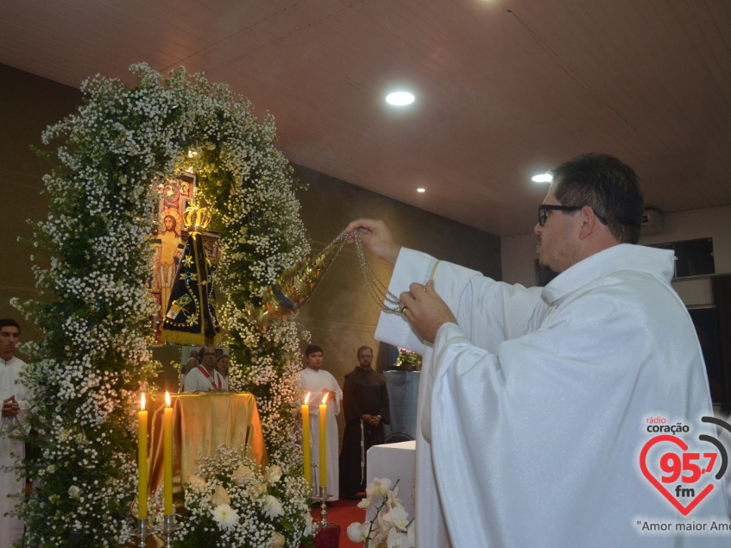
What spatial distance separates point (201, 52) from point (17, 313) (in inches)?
124

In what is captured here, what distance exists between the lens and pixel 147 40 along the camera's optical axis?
6006mm

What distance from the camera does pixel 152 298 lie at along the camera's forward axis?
11.0ft

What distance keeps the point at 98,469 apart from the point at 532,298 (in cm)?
215

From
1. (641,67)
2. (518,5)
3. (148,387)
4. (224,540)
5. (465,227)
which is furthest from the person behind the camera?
(465,227)

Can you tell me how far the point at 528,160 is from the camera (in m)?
9.43

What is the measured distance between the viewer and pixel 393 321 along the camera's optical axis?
2.59m

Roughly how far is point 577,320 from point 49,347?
2.54 m

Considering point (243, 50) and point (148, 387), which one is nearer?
point (148, 387)

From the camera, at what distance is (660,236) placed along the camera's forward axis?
12.9 metres

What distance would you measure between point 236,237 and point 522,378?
2.72 metres

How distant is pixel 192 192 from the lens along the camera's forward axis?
410 cm

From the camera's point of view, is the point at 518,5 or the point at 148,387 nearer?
the point at 148,387

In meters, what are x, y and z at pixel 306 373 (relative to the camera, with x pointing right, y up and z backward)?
(-0.80, -1.35, -8.79)

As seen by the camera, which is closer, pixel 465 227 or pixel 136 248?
pixel 136 248

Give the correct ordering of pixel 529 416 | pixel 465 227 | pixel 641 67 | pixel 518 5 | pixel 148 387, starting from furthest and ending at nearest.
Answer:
pixel 465 227, pixel 641 67, pixel 518 5, pixel 148 387, pixel 529 416

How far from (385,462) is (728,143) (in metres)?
7.88

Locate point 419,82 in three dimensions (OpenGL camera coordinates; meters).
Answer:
(0.57, 2.05, -6.95)

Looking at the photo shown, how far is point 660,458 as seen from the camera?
161cm

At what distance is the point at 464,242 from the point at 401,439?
5584mm

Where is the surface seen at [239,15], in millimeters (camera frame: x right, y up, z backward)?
(-1086, 2223, -5573)

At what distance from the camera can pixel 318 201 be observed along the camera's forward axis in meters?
9.88

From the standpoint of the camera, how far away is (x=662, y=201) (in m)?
12.0
